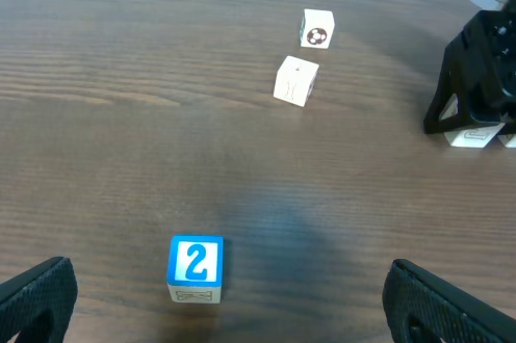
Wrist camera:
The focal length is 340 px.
Is the block @ column 196, row 249's pixel column index in the image higher than the cube @ column 315, row 33's?
no
Trimming the image from the bottom edge upward, which of the block @ column 196, row 249 or the cube @ column 315, row 33 stays visible longer?
the cube
To guide a person at the camera from the cube @ column 315, row 33 to the block @ column 196, row 249, do I say go left or right?
left
Suppose you list the objects from nearest to farthest relative to the camera. Is the block @ column 196, row 249 listed earlier than the cube @ column 315, row 33?
yes
